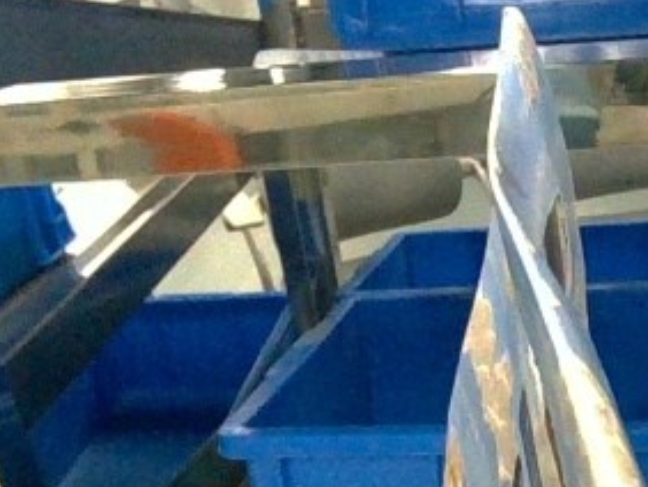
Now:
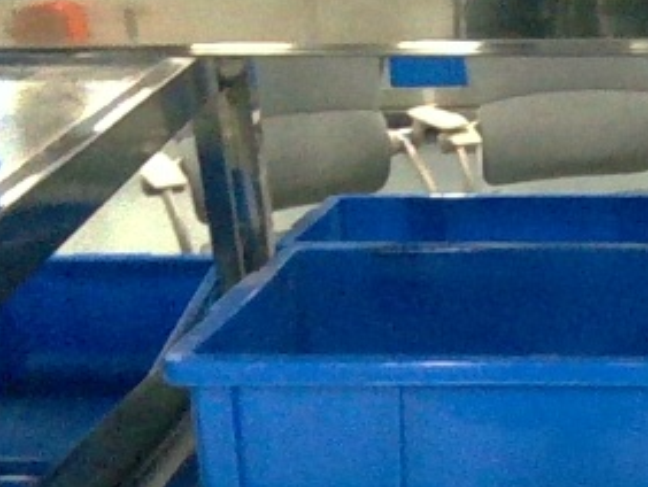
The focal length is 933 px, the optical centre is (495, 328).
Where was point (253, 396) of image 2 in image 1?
[303, 466]
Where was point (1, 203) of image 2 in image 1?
[80, 274]
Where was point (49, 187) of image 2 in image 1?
[121, 257]
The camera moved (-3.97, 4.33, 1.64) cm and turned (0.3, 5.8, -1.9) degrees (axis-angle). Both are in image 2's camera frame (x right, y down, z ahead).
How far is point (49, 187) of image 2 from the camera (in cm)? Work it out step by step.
In image 1: (121, 257)
Lens distortion: small
With the camera's turn undone = (121, 257) rotated by (-0.3, -5.8, 1.9) degrees = (9, 244)
Shift in y = 244 - 187 = 57 px
Pixels from centre = 244 - 328 = -84 px
Depth = (focal length * move down - pixels from centre * move ahead) / shift = (933 * 4.33 - (-84) * 1.64) / 57 = (4039.89 - (-137.76)) / 57 = 4177.65 / 57 = 73.3 cm
